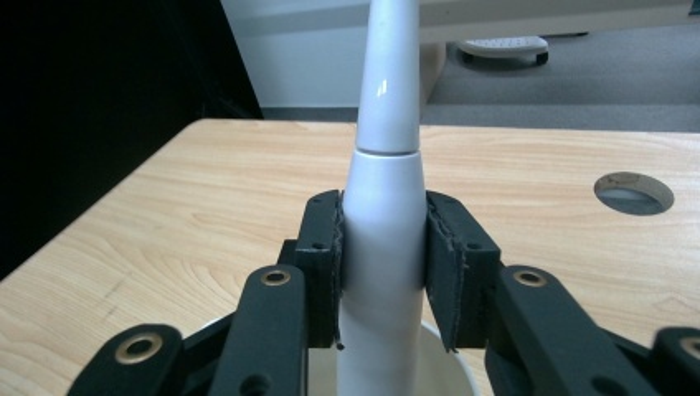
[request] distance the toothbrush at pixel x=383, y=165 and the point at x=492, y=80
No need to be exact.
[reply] 170 cm
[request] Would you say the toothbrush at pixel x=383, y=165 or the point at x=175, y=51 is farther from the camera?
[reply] the point at x=175, y=51
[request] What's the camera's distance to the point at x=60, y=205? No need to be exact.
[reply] 103 cm
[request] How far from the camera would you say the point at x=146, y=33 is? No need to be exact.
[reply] 118 cm
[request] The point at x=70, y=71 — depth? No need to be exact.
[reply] 101 cm
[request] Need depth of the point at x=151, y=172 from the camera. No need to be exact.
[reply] 47 cm
